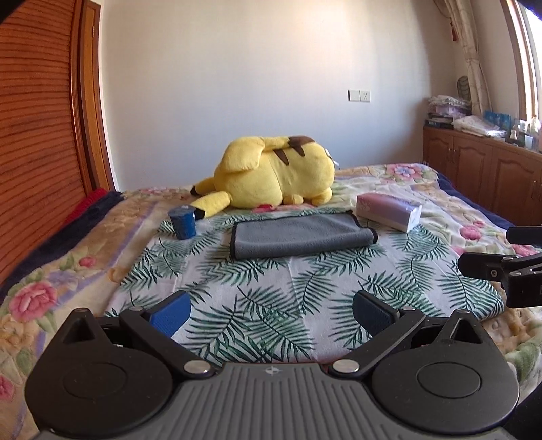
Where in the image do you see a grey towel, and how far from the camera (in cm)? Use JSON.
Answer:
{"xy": [298, 235], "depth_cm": 52.7}

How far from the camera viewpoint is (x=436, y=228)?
0.575 metres

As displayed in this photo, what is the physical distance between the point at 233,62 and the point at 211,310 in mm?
1660

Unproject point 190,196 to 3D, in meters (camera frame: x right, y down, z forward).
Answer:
(-0.314, -0.143, 0.911)

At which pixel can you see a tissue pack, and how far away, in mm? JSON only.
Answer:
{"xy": [390, 212], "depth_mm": 548}

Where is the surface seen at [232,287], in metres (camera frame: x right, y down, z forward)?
(-0.066, 0.084, 0.395)

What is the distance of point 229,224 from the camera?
24.80 inches

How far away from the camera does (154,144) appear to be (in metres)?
1.608

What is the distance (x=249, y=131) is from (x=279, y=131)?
207 millimetres

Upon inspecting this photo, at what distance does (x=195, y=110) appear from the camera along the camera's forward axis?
1529 millimetres

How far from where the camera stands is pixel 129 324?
0.253 ft

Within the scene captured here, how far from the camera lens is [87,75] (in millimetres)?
1147

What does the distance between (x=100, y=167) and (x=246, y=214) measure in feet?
4.876

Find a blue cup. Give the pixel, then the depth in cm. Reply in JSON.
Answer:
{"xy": [183, 222], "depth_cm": 54.4}

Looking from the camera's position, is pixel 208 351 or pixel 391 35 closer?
pixel 208 351

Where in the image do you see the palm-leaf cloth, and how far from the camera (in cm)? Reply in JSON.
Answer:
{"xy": [271, 291], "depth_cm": 38.4}

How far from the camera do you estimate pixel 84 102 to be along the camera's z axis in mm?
640

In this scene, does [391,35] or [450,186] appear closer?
[450,186]

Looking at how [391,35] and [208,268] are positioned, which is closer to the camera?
[208,268]

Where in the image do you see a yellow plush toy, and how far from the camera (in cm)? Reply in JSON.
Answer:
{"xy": [274, 176], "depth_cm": 74.8}

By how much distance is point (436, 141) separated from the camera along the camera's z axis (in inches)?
59.53

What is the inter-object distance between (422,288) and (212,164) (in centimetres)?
163.3
